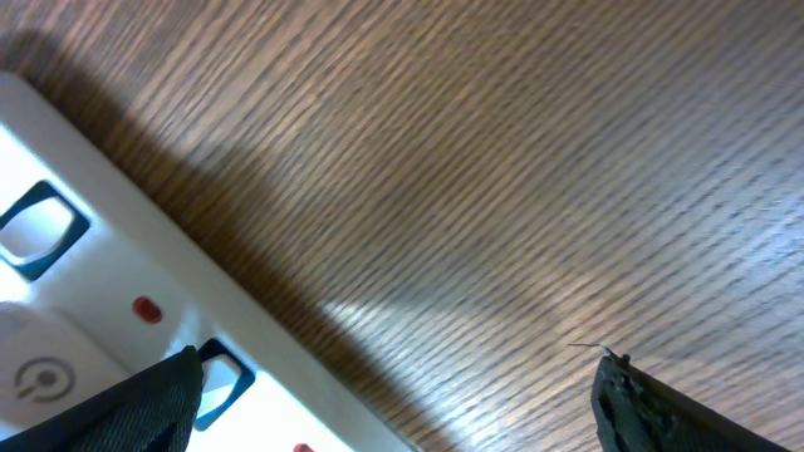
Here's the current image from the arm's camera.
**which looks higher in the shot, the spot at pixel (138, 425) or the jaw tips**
the jaw tips

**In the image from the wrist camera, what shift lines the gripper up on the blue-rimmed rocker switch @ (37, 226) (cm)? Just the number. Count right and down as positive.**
(-8.5, -3.1)

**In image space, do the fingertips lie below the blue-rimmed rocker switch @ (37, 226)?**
yes

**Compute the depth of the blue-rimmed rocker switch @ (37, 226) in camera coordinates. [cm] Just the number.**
9.5

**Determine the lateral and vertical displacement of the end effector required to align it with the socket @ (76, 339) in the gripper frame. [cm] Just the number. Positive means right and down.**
(-7.1, -1.1)

